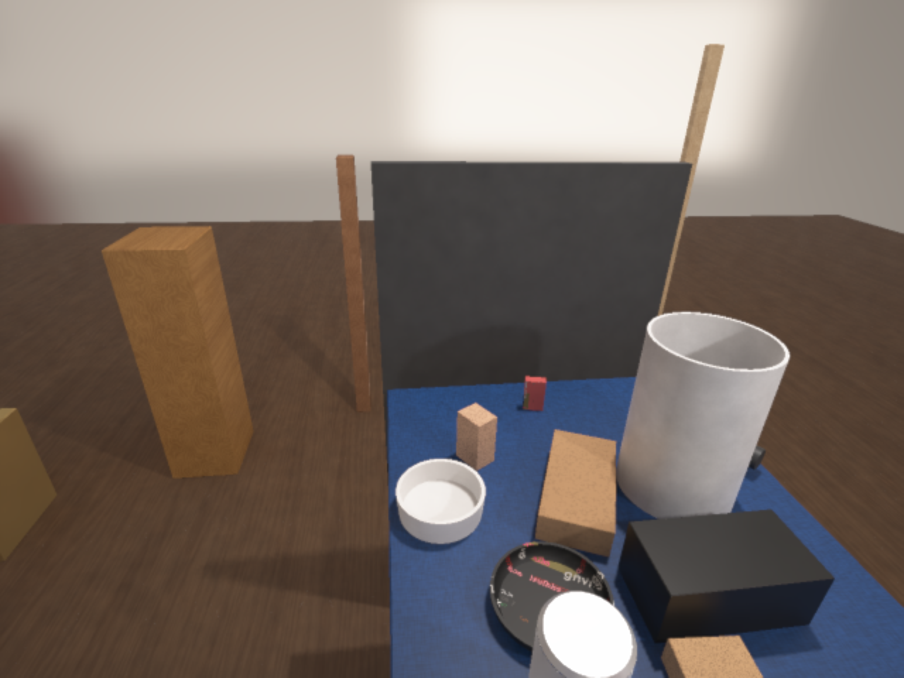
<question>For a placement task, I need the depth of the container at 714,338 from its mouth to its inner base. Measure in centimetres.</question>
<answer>20.4</answer>
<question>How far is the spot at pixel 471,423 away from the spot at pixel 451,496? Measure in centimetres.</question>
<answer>9.2</answer>
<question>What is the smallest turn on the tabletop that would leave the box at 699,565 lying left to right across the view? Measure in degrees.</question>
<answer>7</answer>
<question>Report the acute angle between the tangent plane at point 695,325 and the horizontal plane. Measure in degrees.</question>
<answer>90</answer>
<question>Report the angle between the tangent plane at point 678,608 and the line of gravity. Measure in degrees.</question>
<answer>0</answer>
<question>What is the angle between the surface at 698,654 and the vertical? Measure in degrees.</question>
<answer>90</answer>
